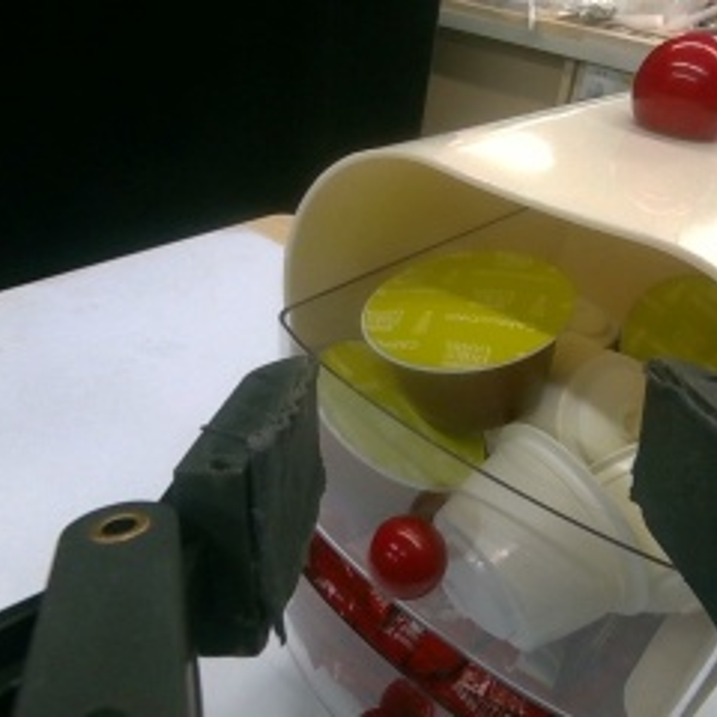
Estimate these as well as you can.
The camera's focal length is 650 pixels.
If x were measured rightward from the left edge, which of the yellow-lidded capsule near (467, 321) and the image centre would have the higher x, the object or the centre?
the object
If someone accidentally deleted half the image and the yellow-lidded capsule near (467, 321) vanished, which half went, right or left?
right
